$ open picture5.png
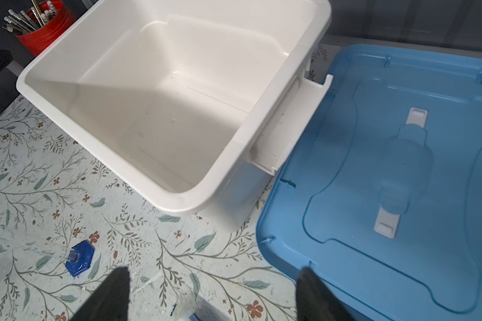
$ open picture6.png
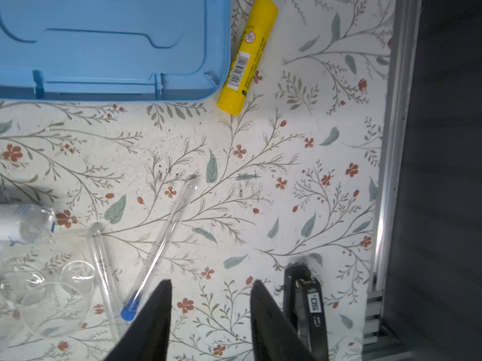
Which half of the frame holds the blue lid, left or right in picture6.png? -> left
